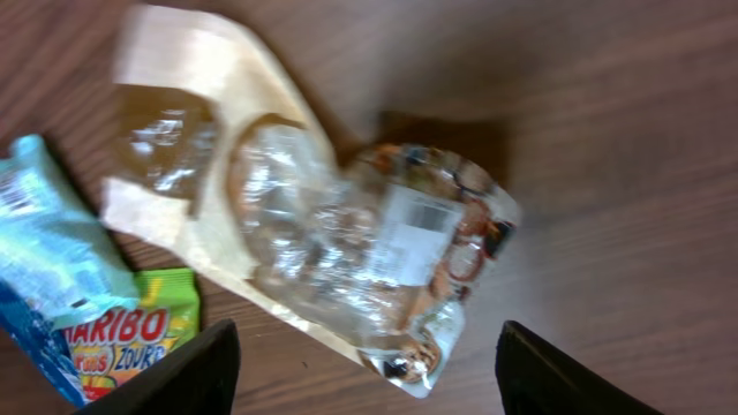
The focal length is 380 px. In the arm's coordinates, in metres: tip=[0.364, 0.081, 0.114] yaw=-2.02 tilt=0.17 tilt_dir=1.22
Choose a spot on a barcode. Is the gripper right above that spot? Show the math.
Barcode: pixel (421, 212)
Where the gripper would land: (398, 202)
Error right in the picture ~ 0.010 m
Error up in the picture ~ -0.004 m
Picture right, in the arm's axes = (cos(yaw), sin(yaw)) = (cos(-2.02), sin(-2.02)) = (-0.434, -0.901)
Picture up, in the arm's axes = (-sin(yaw), cos(yaw)) = (0.901, -0.434)
Move = error right * picture right + error up * picture up = 0.010 * (-0.434, -0.901) + (-0.004) * (0.901, -0.434) = (-0.008, -0.007) m
Target = tip + move = (0.364, 0.081) + (-0.008, -0.007) = (0.356, 0.074) m
Length of the move = sqrt((-0.008)**2 + (-0.007)**2) = 0.011 m
Lined up (within 0.02 m)? 0.011 < 0.02, so yes
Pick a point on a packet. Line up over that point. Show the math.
Packet: pixel (127, 340)
Where the gripper would land: (398, 202)
Error right in the picture ~ -0.185 m
Error up in the picture ~ -0.125 m
Picture right, in the arm's axes = (cos(yaw), sin(yaw)) = (cos(-2.02), sin(-2.02)) = (-0.434, -0.901)
Picture up, in the arm's axes = (-sin(yaw), cos(yaw)) = (0.901, -0.434)
Move = error right * picture right + error up * picture up = -0.185 * (-0.434, -0.901) + (-0.125) * (0.901, -0.434) = (-0.032, 0.221) m
Target = tip + move = (0.364, 0.081) + (-0.032, 0.221) = (0.332, 0.302) m
Length of the move = sqrt((-0.032)**2 + 0.221**2) = 0.223 m
Lined up to begin with (within 0.02 m)? 0.223 >= 0.02, so no
